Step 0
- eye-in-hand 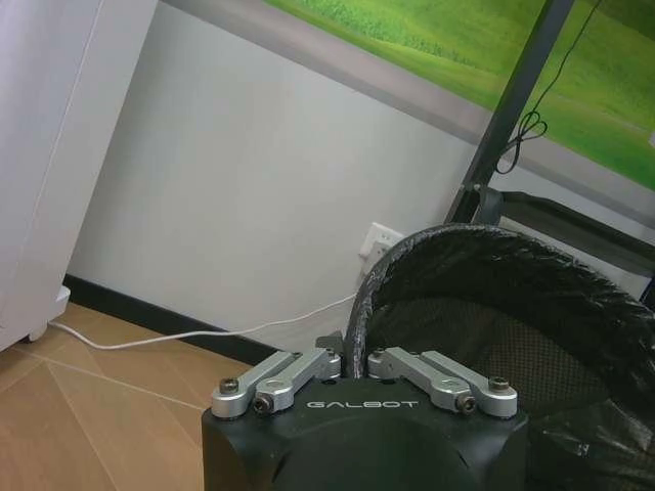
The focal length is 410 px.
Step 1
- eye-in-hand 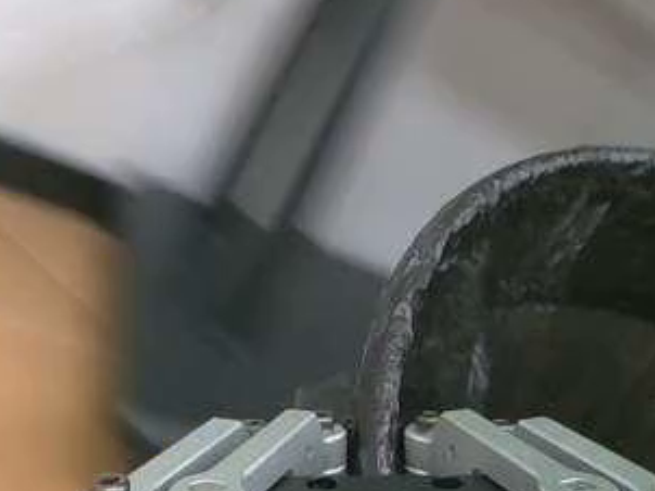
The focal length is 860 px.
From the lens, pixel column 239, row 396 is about 67 cm away.
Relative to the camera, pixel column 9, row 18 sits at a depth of 86 cm.
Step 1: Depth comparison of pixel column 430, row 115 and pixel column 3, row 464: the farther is pixel column 430, row 115.
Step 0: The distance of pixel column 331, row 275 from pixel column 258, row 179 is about 28 cm.
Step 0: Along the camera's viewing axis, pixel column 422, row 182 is 96 cm out.
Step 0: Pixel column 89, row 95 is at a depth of 56 cm.
